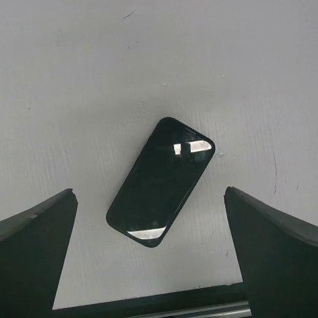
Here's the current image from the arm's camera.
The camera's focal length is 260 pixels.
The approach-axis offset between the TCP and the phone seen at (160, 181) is 9.8 cm.
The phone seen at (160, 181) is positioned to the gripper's right.
